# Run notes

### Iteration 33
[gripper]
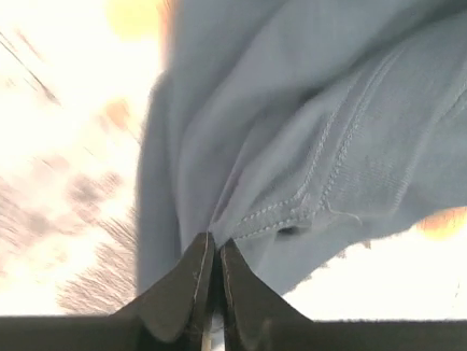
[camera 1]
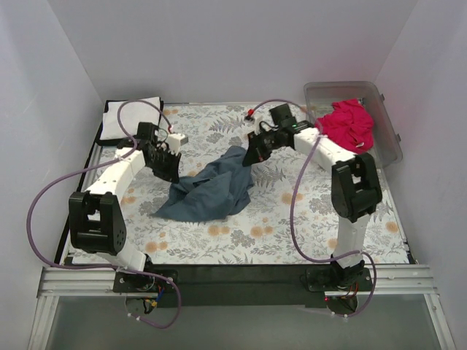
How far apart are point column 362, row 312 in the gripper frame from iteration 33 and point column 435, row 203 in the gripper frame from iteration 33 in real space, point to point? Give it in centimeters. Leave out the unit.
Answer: 9.3

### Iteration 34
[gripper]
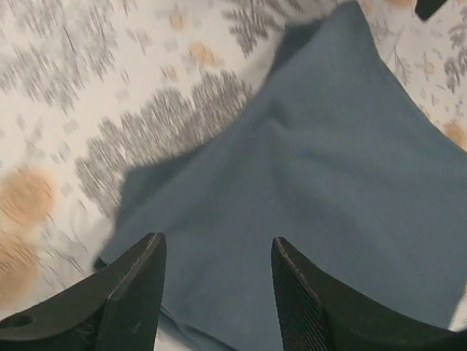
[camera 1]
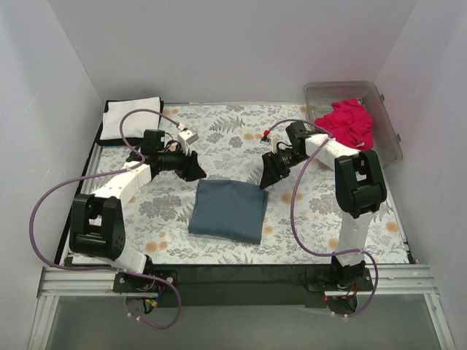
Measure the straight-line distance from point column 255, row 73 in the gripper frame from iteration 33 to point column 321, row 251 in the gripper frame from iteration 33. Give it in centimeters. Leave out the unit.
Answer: 11.9
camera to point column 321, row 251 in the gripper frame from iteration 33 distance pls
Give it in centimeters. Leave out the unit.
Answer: 25.9
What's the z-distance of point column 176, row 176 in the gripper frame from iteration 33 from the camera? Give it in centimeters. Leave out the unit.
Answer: 21.8
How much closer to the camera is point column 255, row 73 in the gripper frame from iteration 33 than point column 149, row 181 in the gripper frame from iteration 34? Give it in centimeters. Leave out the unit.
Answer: 4.8
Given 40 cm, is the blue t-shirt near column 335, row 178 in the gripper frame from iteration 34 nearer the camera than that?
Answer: Yes
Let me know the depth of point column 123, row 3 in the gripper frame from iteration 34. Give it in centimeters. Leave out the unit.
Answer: 26.8
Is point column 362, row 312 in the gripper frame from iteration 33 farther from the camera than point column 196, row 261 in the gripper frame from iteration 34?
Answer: Yes
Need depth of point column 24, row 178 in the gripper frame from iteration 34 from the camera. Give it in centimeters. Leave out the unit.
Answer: 22.8
